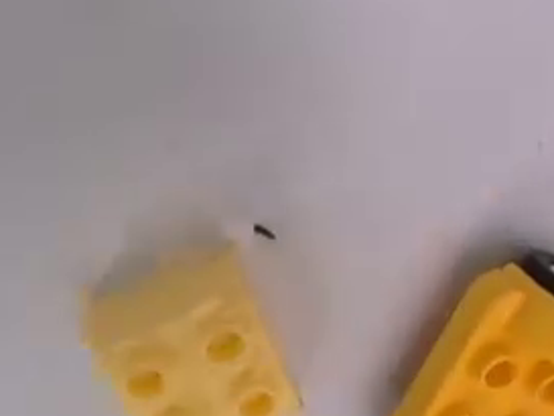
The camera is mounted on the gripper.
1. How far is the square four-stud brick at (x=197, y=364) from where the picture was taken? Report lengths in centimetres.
14.9 cm
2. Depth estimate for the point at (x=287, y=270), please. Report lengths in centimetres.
17.2 cm
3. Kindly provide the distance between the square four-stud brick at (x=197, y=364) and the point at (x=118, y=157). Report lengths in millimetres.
42 mm
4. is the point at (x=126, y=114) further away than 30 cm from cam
nope
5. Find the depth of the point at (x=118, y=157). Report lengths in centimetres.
15.2 cm
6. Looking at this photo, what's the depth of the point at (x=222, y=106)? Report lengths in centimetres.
15.3 cm
